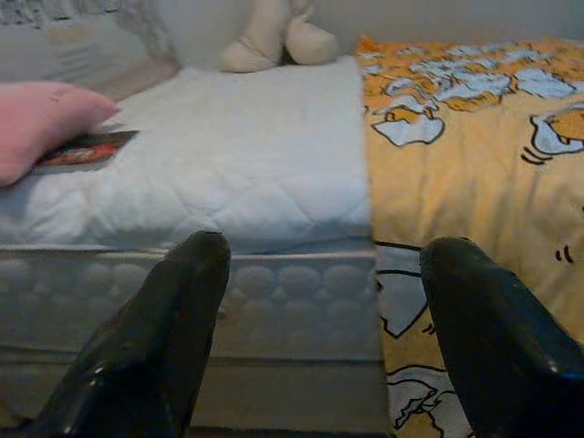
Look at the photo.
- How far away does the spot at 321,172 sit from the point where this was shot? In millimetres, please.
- The depth is 561 mm.
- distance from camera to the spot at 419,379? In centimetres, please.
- Roughly 57.5 cm.
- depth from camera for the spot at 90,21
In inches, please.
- 43.0 in or so.
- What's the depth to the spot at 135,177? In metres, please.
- It's 0.606 m away.
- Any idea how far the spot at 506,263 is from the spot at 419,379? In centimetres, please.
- Straight line: 22.8 cm.
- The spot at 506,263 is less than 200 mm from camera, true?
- nope
